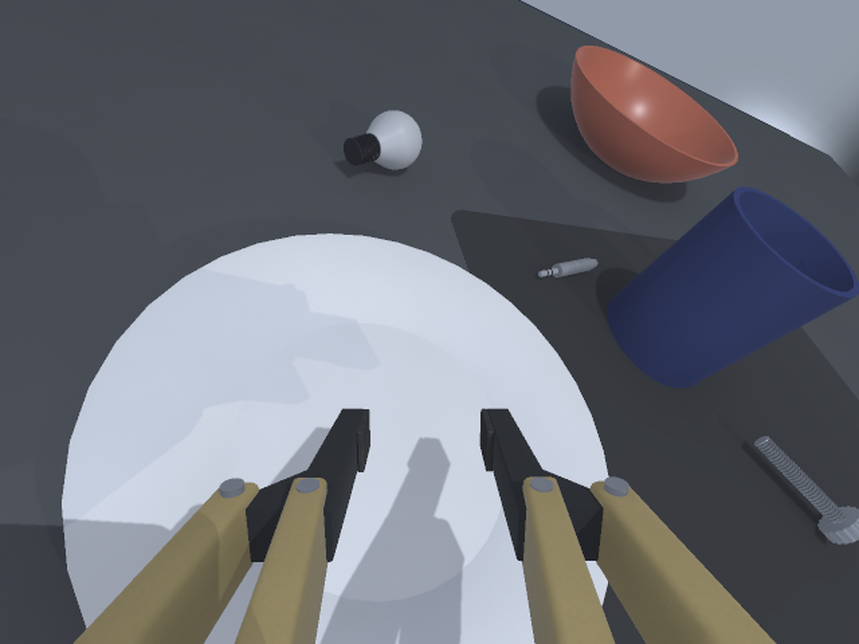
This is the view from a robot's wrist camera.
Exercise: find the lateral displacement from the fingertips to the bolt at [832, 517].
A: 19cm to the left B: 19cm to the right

B

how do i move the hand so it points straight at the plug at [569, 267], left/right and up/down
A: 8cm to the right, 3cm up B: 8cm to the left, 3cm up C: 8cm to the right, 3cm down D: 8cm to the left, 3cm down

A

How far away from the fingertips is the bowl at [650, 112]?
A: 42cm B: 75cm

A

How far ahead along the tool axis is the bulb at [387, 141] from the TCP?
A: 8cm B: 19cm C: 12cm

C

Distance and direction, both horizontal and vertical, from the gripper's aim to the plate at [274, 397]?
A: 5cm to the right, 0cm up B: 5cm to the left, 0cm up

B

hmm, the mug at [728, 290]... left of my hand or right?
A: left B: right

B

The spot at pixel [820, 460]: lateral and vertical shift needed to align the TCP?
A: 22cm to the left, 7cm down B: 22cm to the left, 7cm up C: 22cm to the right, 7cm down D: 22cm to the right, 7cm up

C

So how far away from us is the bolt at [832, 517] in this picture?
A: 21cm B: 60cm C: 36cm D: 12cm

A

